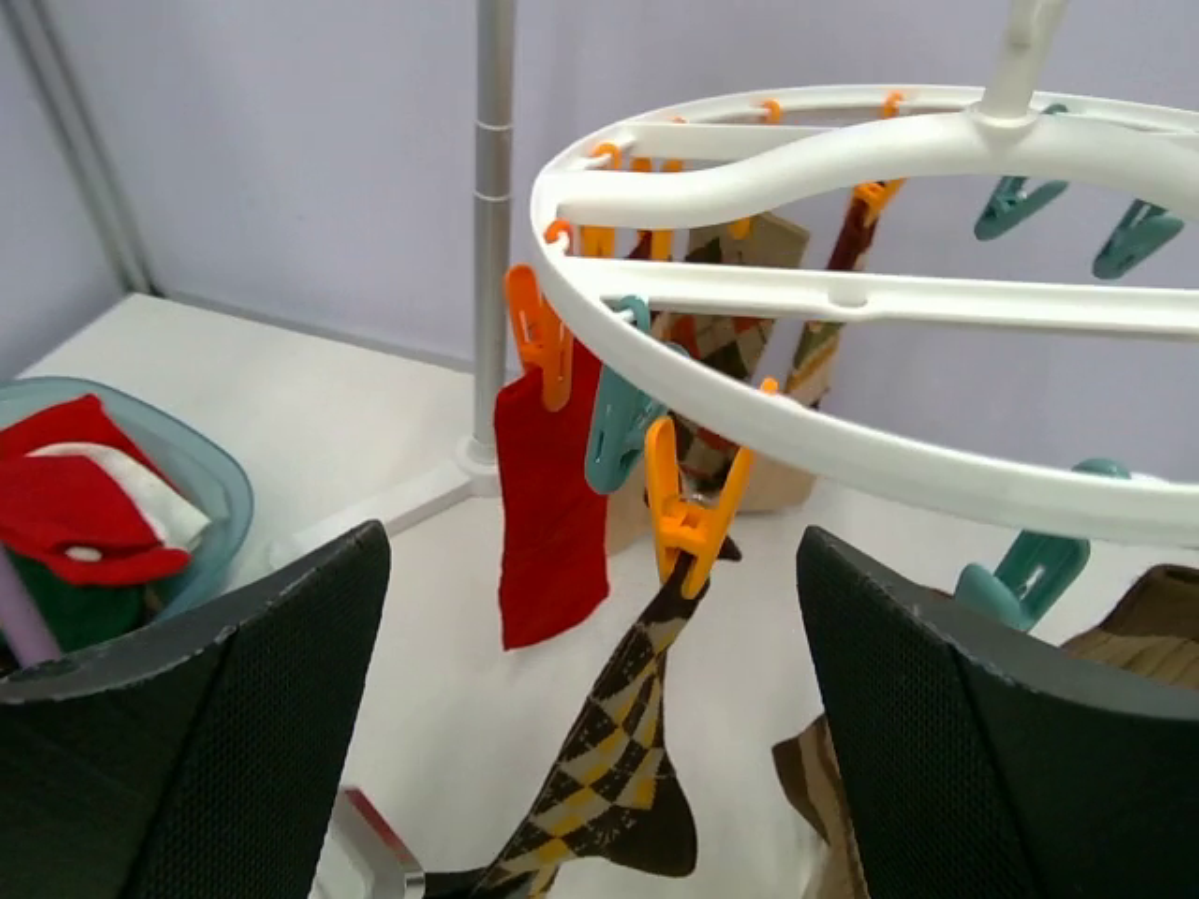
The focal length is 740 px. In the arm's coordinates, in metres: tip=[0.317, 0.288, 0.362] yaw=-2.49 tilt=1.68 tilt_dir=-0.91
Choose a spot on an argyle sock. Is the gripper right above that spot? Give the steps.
Argyle sock: pixel (609, 804)
Where the gripper would land: (565, 838)
Error right in the image ≈ 0.016 m
Error up in the image ≈ 0.011 m
Image right, in the arm's axes = (cos(yaw), sin(yaw)) = (cos(-2.49), sin(-2.49)) = (-0.795, -0.606)
Image up, in the arm's axes = (-sin(yaw), cos(yaw)) = (0.606, -0.795)
Move = error right * image right + error up * image up = 0.016 * (-0.795, -0.606) + 0.011 * (0.606, -0.795) = (-0.006, -0.018) m
Goal = tip + move = (0.317, 0.288) + (-0.006, -0.018) = (0.311, 0.270) m
Distance to move = sqrt((-0.006)^2 + (-0.018)^2) = 0.019 m
Lined up (within 0.02 m)? 0.019 < 0.02, so yes
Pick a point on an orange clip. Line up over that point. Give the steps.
Orange clip: pixel (694, 529)
Where the gripper would land: (565, 838)
Error right in the image ≈ 0.031 m
Error up in the image ≈ 0.039 m
Image right, in the arm's axes = (cos(yaw), sin(yaw)) = (cos(-2.49), sin(-2.49)) = (-0.795, -0.606)
Image up, in the arm's axes = (-sin(yaw), cos(yaw)) = (0.606, -0.795)
Move = error right * image right + error up * image up = 0.031 * (-0.795, -0.606) + 0.039 * (0.606, -0.795) = (-0.001, -0.050) m
Goal = tip + move = (0.317, 0.288) + (-0.001, -0.050) = (0.316, 0.238) m
Distance to move = sqrt((-0.001)^2 + (-0.050)^2) = 0.050 m
Already lined up (within 0.02 m)? 0.050 >= 0.02, so no
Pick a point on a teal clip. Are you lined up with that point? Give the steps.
Teal clip: pixel (1042, 562)
Where the gripper would land: (565, 838)
Error right in the image ≈ 0.117 m
Error up in the image ≈ 0.020 m
Image right, in the arm's axes = (cos(yaw), sin(yaw)) = (cos(-2.49), sin(-2.49)) = (-0.795, -0.606)
Image up, in the arm's axes = (-sin(yaw), cos(yaw)) = (0.606, -0.795)
Move = error right * image right + error up * image up = 0.117 * (-0.795, -0.606) + 0.020 * (0.606, -0.795) = (-0.081, -0.087) m
Goal = tip + move = (0.317, 0.288) + (-0.081, -0.087) = (0.236, 0.201) m
Distance to move = sqrt((-0.081)^2 + (-0.087)^2) = 0.119 m
Lined up (within 0.02 m)? 0.119 >= 0.02, so no
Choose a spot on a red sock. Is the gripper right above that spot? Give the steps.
Red sock: pixel (555, 562)
Where the gripper would land: (565, 838)
Error right in the image ≈ -0.011 m
Error up in the image ≈ 0.145 m
Image right, in the arm's axes = (cos(yaw), sin(yaw)) = (cos(-2.49), sin(-2.49)) = (-0.795, -0.606)
Image up, in the arm's axes = (-sin(yaw), cos(yaw)) = (0.606, -0.795)
Move = error right * image right + error up * image up = -0.011 * (-0.795, -0.606) + 0.145 * (0.606, -0.795) = (0.097, -0.109) m
Goal = tip + move = (0.317, 0.288) + (0.097, -0.109) = (0.414, 0.179) m
Distance to move = sqrt(0.097^2 + (-0.109)^2) = 0.146 m
Lined up (within 0.02 m)? 0.146 >= 0.02, so no
